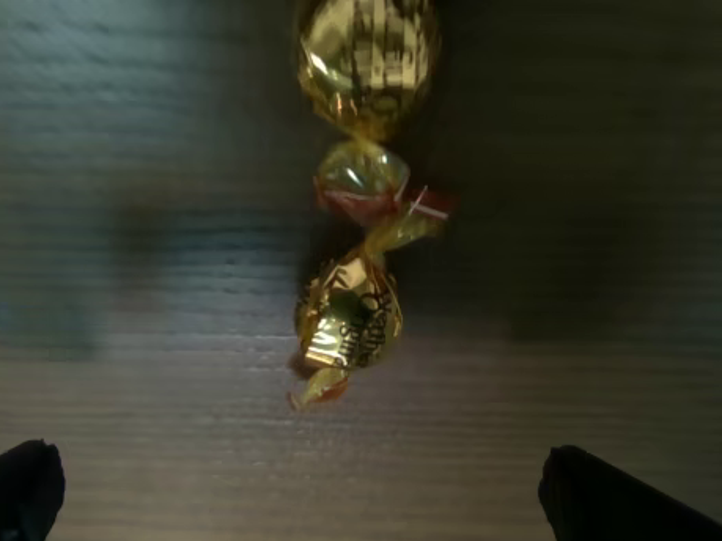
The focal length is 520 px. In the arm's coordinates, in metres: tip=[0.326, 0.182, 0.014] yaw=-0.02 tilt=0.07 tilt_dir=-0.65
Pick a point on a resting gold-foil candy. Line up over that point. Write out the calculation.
Resting gold-foil candy: pixel (367, 38)
Where the gripper would land: (304, 380)
Error right in the image ≈ 0.009 m
Error up in the image ≈ 0.069 m
Image right, in the arm's axes = (cos(yaw), sin(yaw)) = (cos(-0.02), sin(-0.02)) = (1.000, -0.020)
Image up, in the arm's axes = (-sin(yaw), cos(yaw)) = (0.020, 1.000)
Move = error right × image right + error up × image up = 0.009 × (1.000, -0.020) + 0.069 × (0.020, 1.000) = (0.010, 0.069) m
Goal = tip + move = (0.326, 0.182) + (0.010, 0.069) = (0.336, 0.251) m
Distance to move = √(0.010² + 0.069²) = 0.070 m
Already lined up (within 0.02 m)? 0.070 ≥ 0.02, so no
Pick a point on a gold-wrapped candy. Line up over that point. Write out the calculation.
Gold-wrapped candy: pixel (349, 309)
Where the gripper would land: (304, 380)
Error right in the image ≈ 0.009 m
Error up in the image ≈ 0.021 m
Image right, in the arm's axes = (cos(yaw), sin(yaw)) = (cos(-0.02), sin(-0.02)) = (1.000, -0.020)
Image up, in the arm's axes = (-sin(yaw), cos(yaw)) = (0.020, 1.000)
Move = error right × image right + error up × image up = 0.009 × (1.000, -0.020) + 0.021 × (0.020, 1.000) = (0.009, 0.021) m
Goal = tip + move = (0.326, 0.182) + (0.009, 0.021) = (0.335, 0.203) m
Distance to move = √(0.009² + 0.021²) = 0.023 m
Already lined up (within 0.02 m)? 0.023 ≥ 0.02, so no
